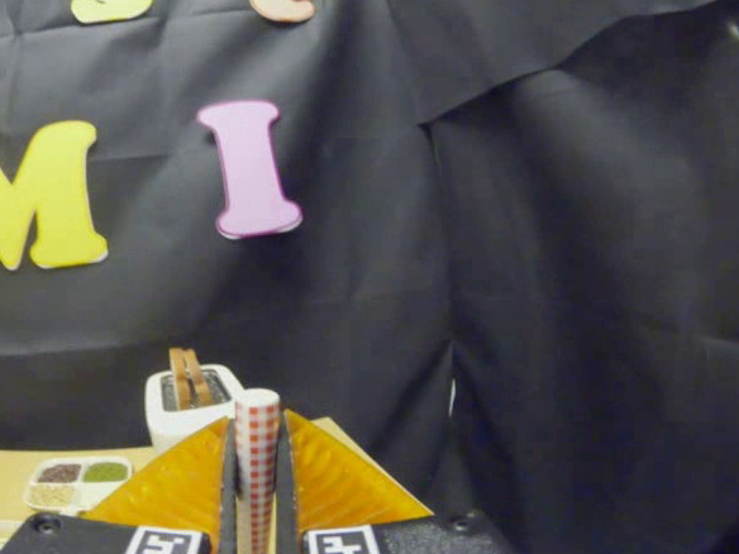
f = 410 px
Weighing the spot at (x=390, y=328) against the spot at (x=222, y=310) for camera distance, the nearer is the spot at (x=222, y=310).
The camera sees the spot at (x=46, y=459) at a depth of 45 centimeters.
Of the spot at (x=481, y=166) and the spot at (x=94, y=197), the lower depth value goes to the spot at (x=94, y=197).
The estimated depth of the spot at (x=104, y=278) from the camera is 62 centimeters.
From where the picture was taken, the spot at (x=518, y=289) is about 75 centimeters away.
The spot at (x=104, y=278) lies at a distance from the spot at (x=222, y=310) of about 23 centimeters.
